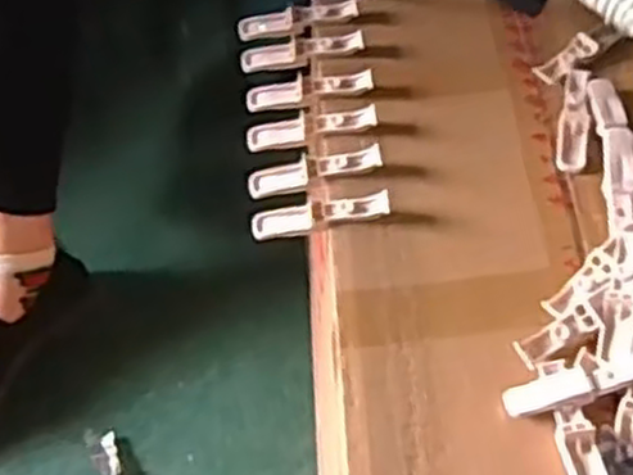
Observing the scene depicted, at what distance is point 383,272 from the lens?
26.68 inches

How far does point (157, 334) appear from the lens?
1054 mm

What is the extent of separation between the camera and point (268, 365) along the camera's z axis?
1.03 metres

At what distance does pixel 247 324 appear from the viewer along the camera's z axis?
1.07 metres

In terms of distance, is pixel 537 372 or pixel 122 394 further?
pixel 122 394

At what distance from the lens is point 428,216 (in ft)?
2.33

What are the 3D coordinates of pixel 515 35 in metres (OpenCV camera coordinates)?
(0.164, -0.167, 0.819)

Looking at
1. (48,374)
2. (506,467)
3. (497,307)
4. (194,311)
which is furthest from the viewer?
(194,311)

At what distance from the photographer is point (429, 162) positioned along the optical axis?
737mm

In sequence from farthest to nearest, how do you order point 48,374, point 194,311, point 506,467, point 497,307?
point 194,311 > point 48,374 > point 497,307 > point 506,467

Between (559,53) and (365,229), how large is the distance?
0.24 m

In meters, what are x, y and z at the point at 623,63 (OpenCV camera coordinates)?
(0.244, -0.138, 0.788)

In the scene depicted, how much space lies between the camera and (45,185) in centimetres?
92.7

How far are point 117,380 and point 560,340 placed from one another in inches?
20.78

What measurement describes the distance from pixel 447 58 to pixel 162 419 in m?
0.45

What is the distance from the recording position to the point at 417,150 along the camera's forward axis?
0.74 m

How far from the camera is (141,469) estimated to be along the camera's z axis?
3.031 ft

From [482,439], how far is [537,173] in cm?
22.3

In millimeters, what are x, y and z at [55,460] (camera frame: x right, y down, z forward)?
(-247, 211, 933)

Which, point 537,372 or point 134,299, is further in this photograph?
point 134,299

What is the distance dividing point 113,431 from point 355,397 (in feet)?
1.34

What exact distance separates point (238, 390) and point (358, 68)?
386 millimetres

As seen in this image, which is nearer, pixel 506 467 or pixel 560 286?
pixel 506 467
